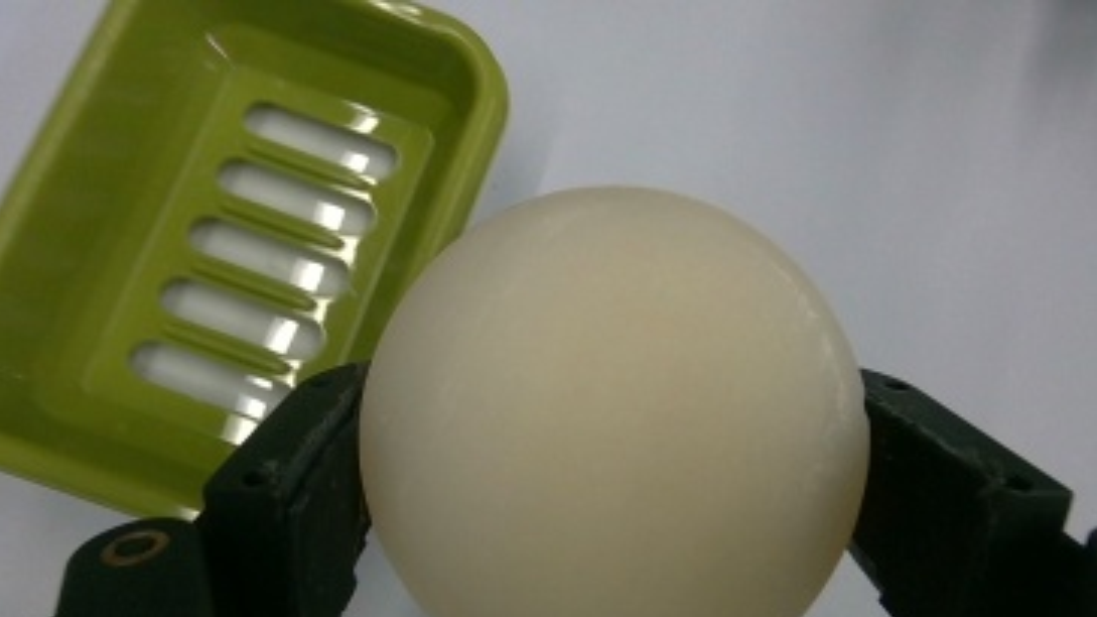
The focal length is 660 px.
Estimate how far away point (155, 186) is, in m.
0.167
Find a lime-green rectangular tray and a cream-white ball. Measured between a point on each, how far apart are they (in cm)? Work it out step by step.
Lime-green rectangular tray: pixel (246, 189), depth: about 17.4 cm
Cream-white ball: pixel (614, 449), depth: about 7.5 cm
Gap across the image: about 10.3 cm
Depth gap = 17.4 - 7.5 = 9.9 cm
Total distance = sqrt(gap across the image^2 + depth gap^2) = sqrt(10.3^2 + 9.9^2) = 14.3 cm
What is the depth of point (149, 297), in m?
0.166
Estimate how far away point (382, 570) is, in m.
0.167
